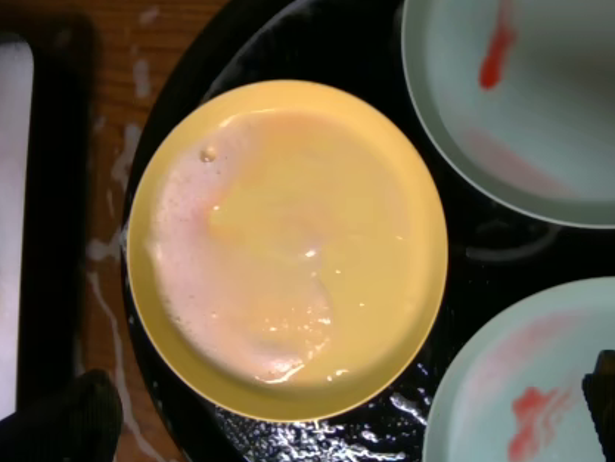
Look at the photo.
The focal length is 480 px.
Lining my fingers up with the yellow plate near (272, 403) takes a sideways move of 3.9 cm left.
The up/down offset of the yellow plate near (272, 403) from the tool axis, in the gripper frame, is 12.9 cm down.
